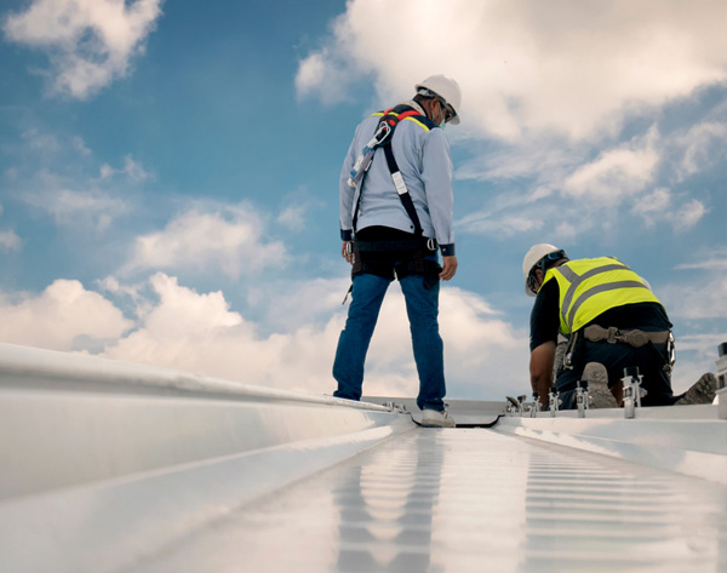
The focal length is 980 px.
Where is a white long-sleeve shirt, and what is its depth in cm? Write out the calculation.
Position in the image: (417, 177)
Edge pixels: (402, 230), (406, 102)
Size in pixels = √((406 − 402)² + (230 − 102)²) = 128 px
True size ≈ 59.7 cm
Distance from the camera = focal length × true size / size in pixels = 980 × 59.7 / 128 = 457.1 cm
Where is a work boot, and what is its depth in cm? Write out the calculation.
Position in the image: (597, 387)
Edge pixels: (590, 362), (606, 407)
Size in pixels = √((606 − 590)² + (407 − 362)²) = 48 px
True size ≈ 21.2 cm
Distance from the camera = focal length × true size / size in pixels = 980 × 21.2 / 48 = 432.8 cm
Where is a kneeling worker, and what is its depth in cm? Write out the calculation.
Position in the image: (600, 331)
Edge pixels: (522, 263), (709, 401)
Size in pixels = √((709 − 522)² + (401 − 263)²) = 232 px
True size ≈ 107.5 cm
Distance from the camera = focal length × true size / size in pixels = 980 × 107.5 / 232 = 454.1 cm
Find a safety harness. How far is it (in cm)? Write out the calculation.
Position in the image: (382, 247)
Edge pixels: (384, 112), (399, 279)
Size in pixels = √((399 − 384)² + (279 − 112)²) = 168 px
True size ≈ 77.2 cm
Distance from the camera = focal length × true size / size in pixels = 980 × 77.2 / 168 = 450.3 cm
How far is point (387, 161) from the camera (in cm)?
454.7
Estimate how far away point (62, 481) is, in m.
2.086
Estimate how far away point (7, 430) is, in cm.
203.8
